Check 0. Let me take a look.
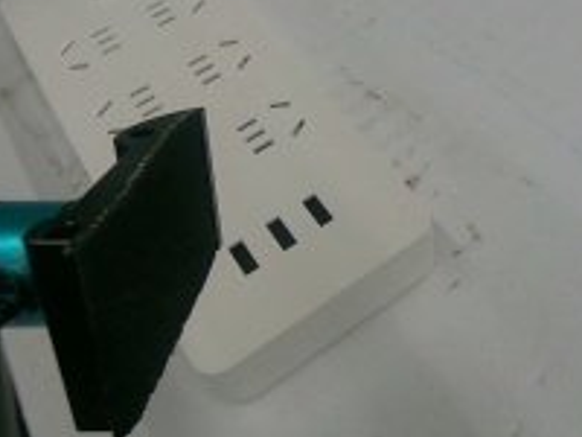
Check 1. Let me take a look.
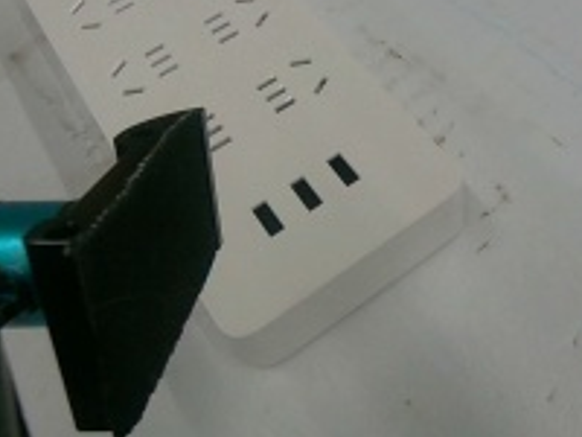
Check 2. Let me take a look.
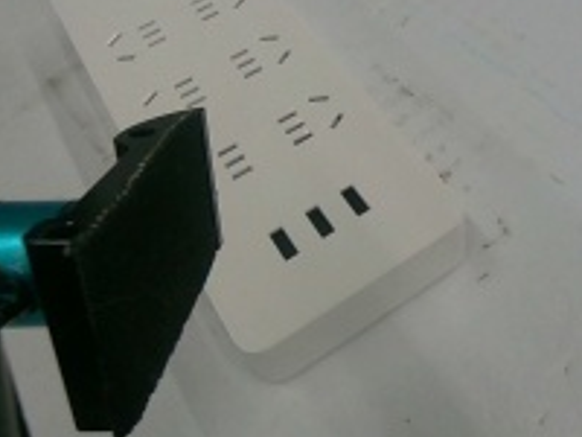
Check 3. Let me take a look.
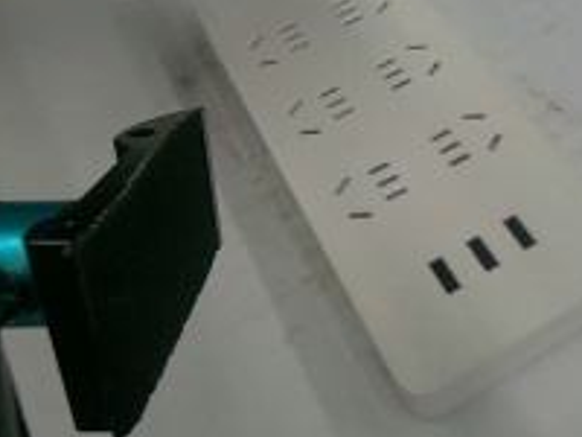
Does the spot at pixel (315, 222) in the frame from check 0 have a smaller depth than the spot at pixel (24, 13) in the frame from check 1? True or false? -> true
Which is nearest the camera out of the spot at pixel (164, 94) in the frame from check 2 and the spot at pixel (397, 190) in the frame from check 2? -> the spot at pixel (397, 190) in the frame from check 2
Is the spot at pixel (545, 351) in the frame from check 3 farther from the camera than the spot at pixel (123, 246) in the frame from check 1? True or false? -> true
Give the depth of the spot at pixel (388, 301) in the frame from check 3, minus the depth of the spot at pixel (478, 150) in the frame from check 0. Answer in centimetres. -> -4.8 cm
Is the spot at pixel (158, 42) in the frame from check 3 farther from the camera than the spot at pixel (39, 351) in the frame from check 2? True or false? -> true
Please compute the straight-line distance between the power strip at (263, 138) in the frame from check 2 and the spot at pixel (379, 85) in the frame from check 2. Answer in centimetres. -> about 7.0 cm
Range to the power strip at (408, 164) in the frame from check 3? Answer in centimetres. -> about 21.6 cm
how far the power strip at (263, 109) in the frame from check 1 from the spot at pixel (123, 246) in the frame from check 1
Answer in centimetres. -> about 13.9 cm
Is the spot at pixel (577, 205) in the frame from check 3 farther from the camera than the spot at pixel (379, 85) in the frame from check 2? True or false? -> false
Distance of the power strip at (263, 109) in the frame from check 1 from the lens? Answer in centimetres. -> about 21.8 cm
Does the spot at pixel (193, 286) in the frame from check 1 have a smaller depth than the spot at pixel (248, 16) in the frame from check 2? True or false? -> true
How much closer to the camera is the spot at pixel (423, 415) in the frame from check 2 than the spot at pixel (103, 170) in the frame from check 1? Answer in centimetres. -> 5.6 cm
